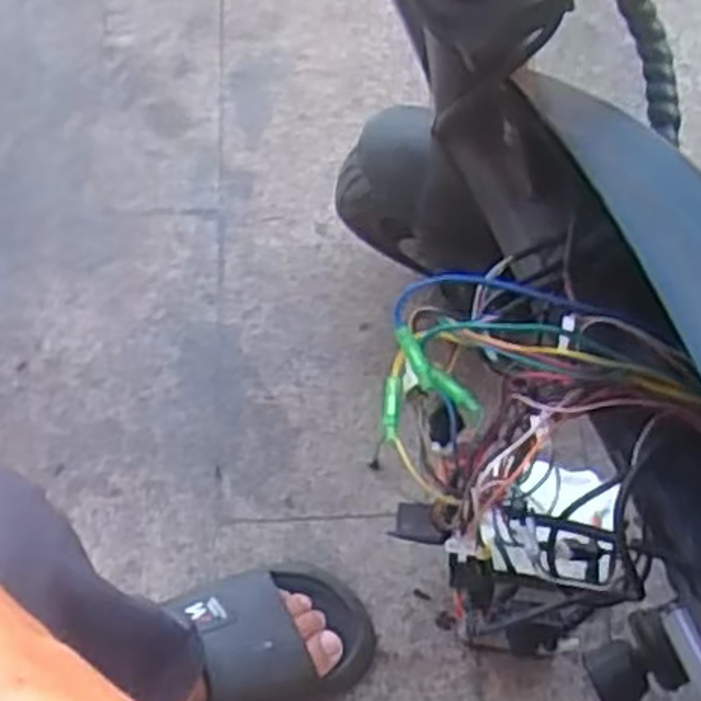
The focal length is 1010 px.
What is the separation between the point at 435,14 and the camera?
40.9 centimetres

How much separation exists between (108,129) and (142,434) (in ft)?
1.012

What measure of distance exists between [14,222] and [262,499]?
1.117ft

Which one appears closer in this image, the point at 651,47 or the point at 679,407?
the point at 679,407

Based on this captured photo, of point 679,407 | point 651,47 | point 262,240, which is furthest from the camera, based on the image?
point 262,240

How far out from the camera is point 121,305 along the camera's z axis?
889 mm

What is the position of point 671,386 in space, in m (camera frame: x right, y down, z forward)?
(0.133, 0.015, 0.411)

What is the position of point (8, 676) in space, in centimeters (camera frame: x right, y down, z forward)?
(-7.9, 7.5, 23.0)

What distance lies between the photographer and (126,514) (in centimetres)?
81.4

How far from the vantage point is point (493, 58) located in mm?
416

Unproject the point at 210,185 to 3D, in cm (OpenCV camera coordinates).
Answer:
(-12.4, -14.6, 93.8)

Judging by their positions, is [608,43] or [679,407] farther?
[608,43]

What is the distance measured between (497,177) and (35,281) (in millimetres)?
514

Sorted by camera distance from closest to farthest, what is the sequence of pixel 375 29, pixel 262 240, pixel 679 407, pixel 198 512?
pixel 679 407, pixel 198 512, pixel 262 240, pixel 375 29

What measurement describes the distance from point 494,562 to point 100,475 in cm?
38.1

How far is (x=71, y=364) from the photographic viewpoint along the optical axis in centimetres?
86.2

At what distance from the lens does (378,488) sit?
0.802 m

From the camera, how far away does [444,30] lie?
41.9cm

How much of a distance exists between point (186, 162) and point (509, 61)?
56.9 cm

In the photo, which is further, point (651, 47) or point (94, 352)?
point (94, 352)

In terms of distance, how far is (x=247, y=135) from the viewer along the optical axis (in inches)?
37.83

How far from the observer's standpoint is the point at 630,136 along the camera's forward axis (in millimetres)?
394

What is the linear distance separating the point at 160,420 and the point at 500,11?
1.719 ft
